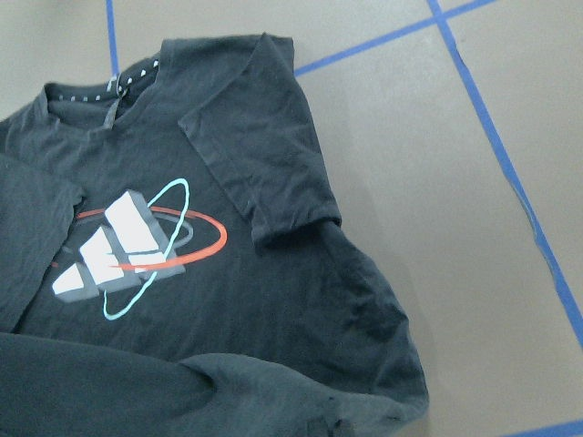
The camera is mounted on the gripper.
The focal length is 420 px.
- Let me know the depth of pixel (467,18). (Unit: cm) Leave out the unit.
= 45
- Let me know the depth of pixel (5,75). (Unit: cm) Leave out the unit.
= 62
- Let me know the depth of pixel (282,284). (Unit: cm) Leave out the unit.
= 41
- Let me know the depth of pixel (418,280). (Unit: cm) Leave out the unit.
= 38
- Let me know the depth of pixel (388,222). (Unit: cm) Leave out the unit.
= 40
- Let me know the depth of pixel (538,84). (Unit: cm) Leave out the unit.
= 40
